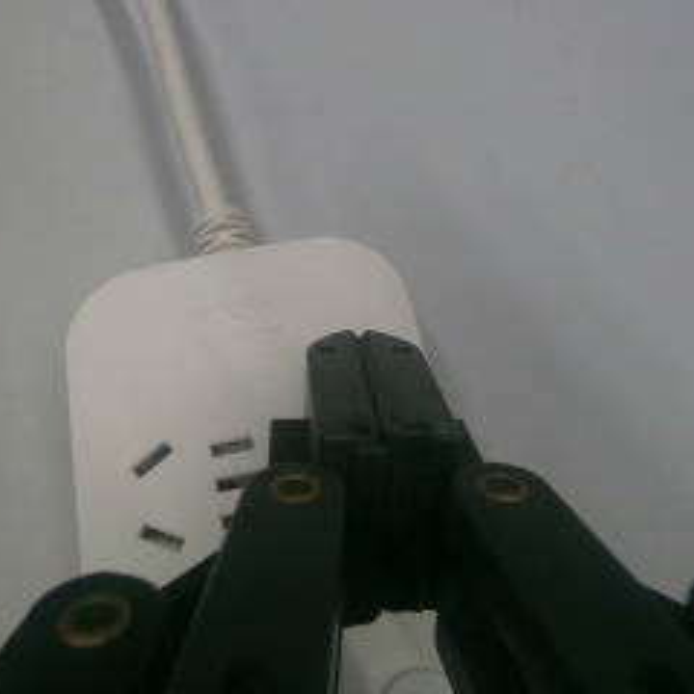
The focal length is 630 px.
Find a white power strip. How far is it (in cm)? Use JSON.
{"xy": [192, 333], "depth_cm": 11.9}
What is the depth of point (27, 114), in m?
0.179
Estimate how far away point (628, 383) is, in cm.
14.9
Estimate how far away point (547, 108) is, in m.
0.178
